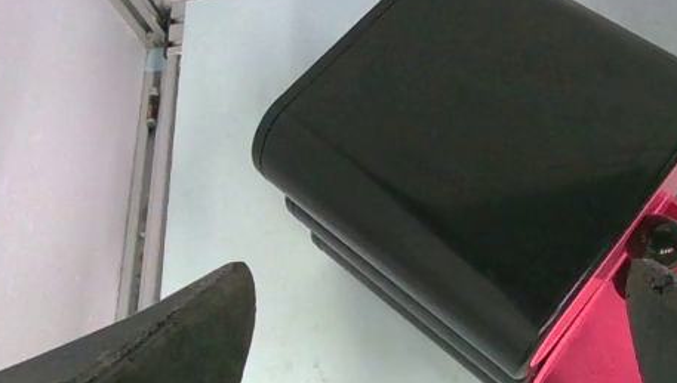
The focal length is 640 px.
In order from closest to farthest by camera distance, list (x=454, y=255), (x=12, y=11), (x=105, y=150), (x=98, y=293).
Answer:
(x=454, y=255)
(x=12, y=11)
(x=98, y=293)
(x=105, y=150)

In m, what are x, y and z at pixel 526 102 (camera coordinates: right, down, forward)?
(0.101, -0.048, 0.329)

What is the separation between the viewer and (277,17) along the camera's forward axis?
2.135ft

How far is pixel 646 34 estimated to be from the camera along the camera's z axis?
533 millimetres

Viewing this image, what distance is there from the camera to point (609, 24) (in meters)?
0.344

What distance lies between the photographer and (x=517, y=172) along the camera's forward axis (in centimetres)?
31.3

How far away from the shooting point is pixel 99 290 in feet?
1.903

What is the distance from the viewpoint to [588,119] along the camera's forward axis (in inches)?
12.41

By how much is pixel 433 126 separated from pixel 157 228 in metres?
0.329

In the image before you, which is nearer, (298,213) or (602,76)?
(602,76)

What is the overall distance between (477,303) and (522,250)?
0.033 meters

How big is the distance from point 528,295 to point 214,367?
0.640 ft

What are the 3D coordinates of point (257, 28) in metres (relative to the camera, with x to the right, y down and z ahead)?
(-0.076, -0.160, 0.650)

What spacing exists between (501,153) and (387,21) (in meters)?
0.110

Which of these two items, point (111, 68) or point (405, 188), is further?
point (111, 68)

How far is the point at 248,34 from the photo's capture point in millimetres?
649

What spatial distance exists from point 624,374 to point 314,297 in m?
0.238

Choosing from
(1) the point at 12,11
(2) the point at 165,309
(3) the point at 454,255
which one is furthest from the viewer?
(1) the point at 12,11

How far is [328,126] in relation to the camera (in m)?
0.354

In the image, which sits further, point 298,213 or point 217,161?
point 217,161

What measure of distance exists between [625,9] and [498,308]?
0.391 meters

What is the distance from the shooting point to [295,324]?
50.1 cm

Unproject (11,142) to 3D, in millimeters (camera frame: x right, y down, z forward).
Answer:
(-233, -35, 505)
